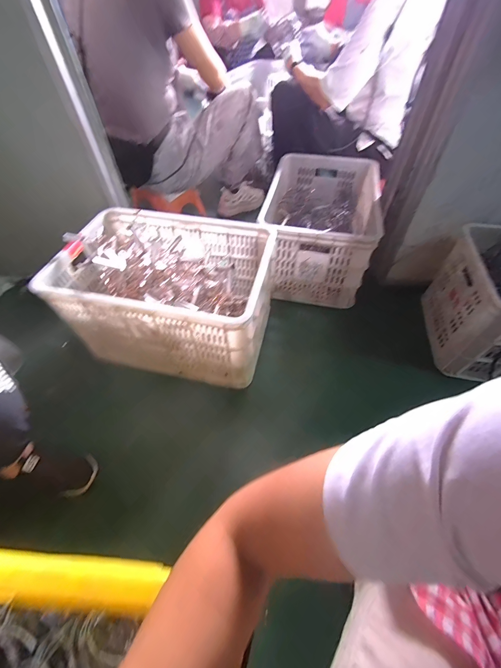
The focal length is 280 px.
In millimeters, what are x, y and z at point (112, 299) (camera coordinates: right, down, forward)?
(-305, -75, 625)

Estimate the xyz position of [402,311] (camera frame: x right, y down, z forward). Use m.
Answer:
(0.534, -0.079, 0.999)

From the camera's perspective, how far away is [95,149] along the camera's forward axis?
2.633ft

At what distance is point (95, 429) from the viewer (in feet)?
2.510

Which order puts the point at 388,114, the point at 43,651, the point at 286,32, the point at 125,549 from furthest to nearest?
1. the point at 286,32
2. the point at 388,114
3. the point at 125,549
4. the point at 43,651

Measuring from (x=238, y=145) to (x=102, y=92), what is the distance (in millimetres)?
501

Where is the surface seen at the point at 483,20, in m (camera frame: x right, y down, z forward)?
(0.494, -0.664, 0.600)

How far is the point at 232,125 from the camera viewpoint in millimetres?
1133

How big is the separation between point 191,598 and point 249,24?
2501mm

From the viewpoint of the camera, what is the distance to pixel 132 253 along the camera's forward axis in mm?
743

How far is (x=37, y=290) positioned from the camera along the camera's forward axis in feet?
2.161

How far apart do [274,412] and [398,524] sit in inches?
26.81

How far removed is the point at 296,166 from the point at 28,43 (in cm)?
87.4

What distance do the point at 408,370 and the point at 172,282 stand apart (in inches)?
31.23

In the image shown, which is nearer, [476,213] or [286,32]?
[476,213]

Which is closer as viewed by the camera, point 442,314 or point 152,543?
point 152,543

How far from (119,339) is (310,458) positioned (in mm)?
664

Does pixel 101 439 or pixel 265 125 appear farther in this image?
pixel 265 125

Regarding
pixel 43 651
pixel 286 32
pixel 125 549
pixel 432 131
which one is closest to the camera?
pixel 43 651

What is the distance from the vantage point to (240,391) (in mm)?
834

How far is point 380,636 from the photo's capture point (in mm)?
243

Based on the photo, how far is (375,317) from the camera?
102.4 cm

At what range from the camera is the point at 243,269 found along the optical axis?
0.928 m
